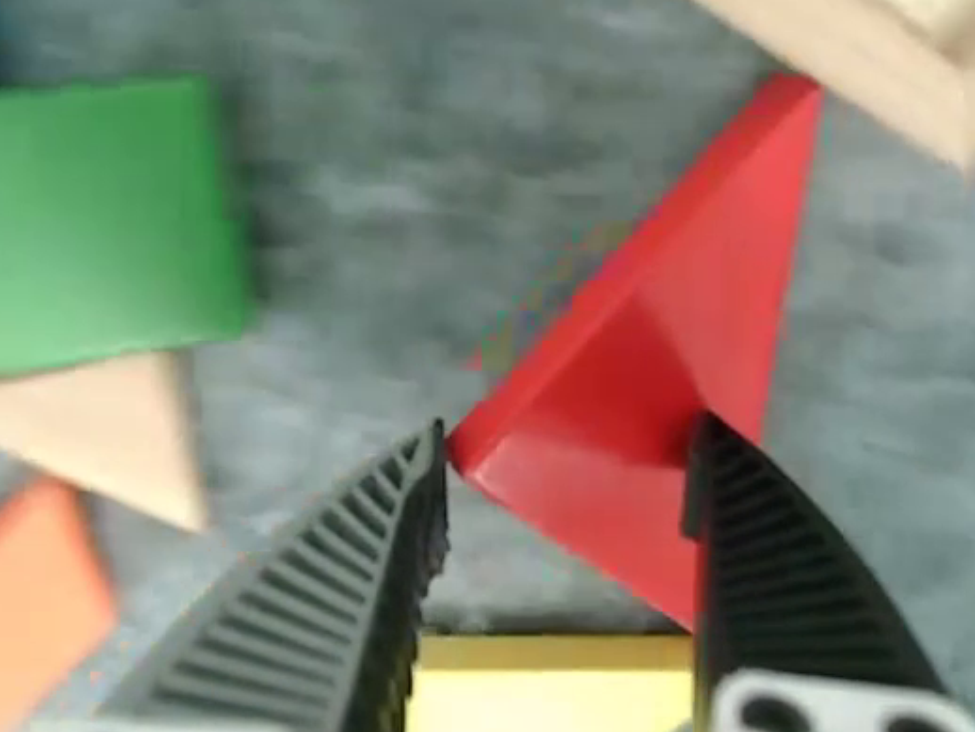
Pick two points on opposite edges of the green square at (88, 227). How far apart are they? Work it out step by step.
Physical size ≈ 3.7 cm
Endpoints: (69, 88), (106, 356)
Size in pixels = √((106 - 69)² + (356 - 88)²) = 271 px
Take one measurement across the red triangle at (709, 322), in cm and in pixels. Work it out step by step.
Physical size ≈ 6.6 cm
Endpoints: (562, 545), (807, 175)
Size in pixels = √((807 - 562)² + (545 - 175)²) = 444 px
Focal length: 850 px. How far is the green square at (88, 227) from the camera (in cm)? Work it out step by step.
Distance from the camera = focal length · physical size / size in pixels = 850 · 3.7 / 271 = 11.6 cm
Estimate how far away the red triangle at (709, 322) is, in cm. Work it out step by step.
Distance from the camera = focal length · physical size / size in pixels = 850 · 6.6 / 444 = 12.6 cm
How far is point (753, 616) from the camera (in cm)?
8.9
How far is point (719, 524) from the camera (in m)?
0.104
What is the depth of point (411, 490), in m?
0.108
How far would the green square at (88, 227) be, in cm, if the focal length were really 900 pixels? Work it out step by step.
Distance from the camera = focal length · physical size / size in pixels = 900 · 3.7 / 271 = 12.3 cm
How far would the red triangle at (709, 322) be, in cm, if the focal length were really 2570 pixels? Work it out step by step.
Distance from the camera = focal length · physical size / size in pixels = 2570 · 6.6 / 444 = 38.2 cm
